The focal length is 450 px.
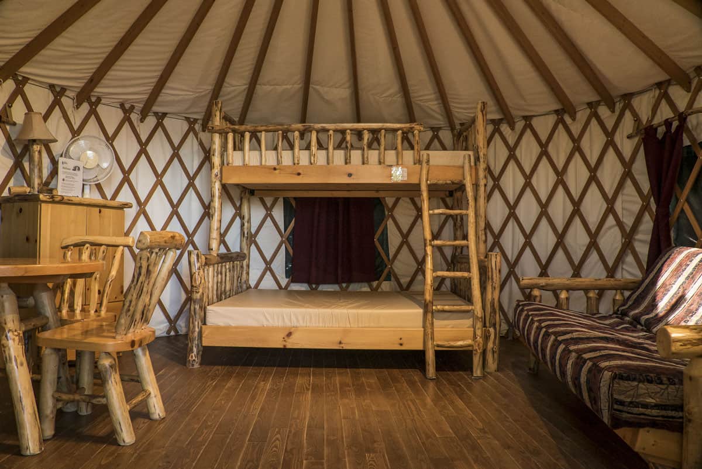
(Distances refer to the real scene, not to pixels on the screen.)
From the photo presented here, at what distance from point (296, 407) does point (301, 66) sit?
2.68 meters

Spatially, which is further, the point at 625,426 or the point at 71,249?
the point at 71,249

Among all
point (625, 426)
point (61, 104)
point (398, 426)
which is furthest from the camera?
point (61, 104)

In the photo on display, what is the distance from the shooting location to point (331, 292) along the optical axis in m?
3.66

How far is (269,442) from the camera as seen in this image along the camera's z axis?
1769mm

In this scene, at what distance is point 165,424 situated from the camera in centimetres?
194

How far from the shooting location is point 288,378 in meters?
2.65

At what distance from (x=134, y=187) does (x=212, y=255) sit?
128 cm

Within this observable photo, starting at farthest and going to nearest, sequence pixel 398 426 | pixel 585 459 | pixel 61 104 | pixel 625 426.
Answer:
pixel 61 104 → pixel 398 426 → pixel 585 459 → pixel 625 426

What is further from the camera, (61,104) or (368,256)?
(368,256)

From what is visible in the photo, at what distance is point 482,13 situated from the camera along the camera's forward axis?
302 cm

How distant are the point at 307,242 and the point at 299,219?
0.22 m

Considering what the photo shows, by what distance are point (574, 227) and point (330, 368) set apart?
7.77 feet

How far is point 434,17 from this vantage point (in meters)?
3.16

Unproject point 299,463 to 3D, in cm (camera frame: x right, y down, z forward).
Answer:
(-18, 81, 160)

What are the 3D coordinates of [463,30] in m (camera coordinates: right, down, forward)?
(0.80, -1.45, 3.19)

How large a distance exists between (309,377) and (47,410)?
1320 millimetres

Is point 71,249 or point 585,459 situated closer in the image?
point 585,459

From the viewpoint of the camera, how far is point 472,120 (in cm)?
318

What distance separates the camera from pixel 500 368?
291cm

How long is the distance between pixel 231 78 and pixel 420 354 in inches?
105

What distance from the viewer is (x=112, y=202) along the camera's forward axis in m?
3.12

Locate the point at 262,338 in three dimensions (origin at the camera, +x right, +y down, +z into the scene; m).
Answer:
(-0.55, 0.65, 2.79)
